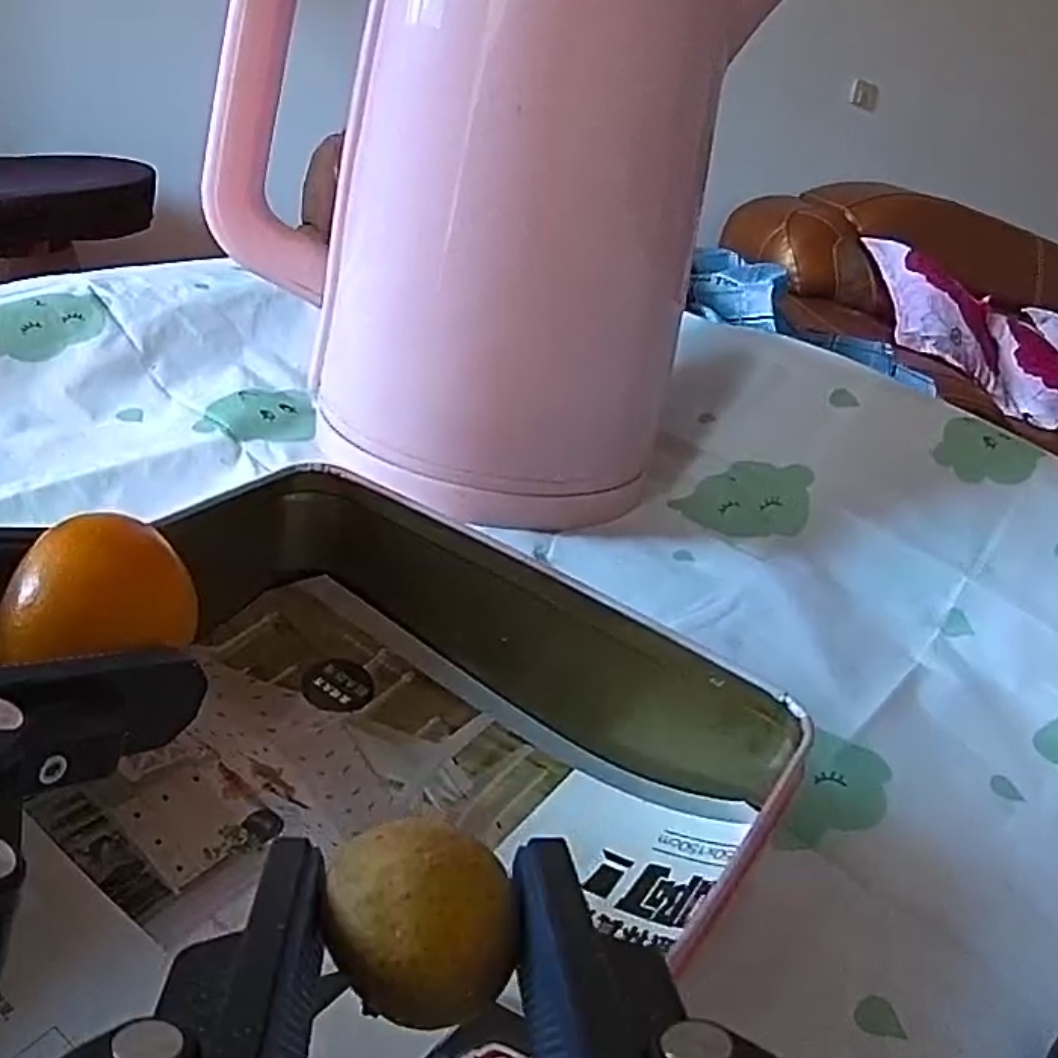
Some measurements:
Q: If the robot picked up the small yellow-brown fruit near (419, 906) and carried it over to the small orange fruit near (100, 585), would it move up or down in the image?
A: Up
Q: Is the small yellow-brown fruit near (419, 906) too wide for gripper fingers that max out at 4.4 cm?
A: No
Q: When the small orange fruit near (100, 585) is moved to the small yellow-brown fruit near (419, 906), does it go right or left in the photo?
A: Right
